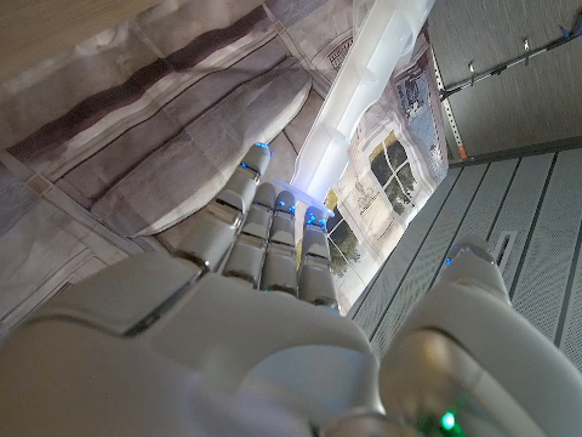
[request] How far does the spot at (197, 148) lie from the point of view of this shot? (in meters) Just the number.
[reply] 0.513
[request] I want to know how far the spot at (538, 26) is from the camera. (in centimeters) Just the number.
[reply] 138.2
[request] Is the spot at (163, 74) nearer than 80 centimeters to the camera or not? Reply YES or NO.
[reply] YES
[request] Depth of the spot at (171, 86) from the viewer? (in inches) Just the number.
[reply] 20.2
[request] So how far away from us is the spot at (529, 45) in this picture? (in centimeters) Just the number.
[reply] 145.8
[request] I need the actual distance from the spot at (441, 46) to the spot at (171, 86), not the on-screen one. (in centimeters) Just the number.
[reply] 192.6
